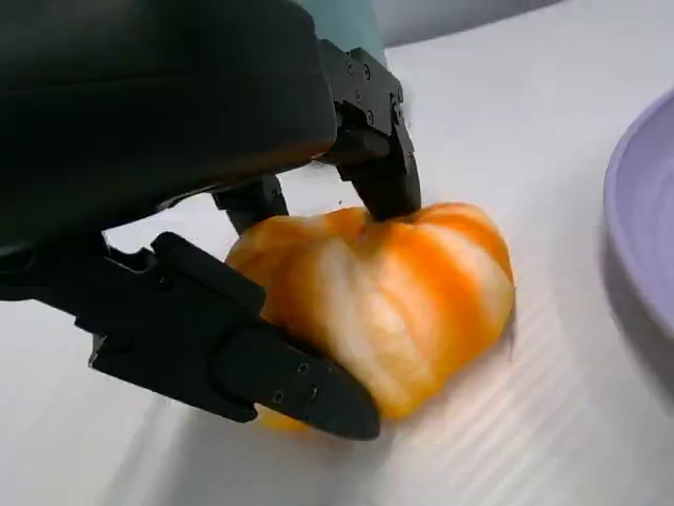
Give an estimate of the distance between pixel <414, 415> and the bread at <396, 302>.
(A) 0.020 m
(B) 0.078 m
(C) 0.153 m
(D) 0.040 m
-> D
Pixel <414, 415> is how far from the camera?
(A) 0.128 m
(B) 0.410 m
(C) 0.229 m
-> A
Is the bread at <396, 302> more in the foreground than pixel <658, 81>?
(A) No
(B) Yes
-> B
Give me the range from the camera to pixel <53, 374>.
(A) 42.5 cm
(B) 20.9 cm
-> B
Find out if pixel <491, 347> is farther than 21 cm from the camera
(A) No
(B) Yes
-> A
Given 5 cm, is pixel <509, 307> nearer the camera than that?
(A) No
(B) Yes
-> A
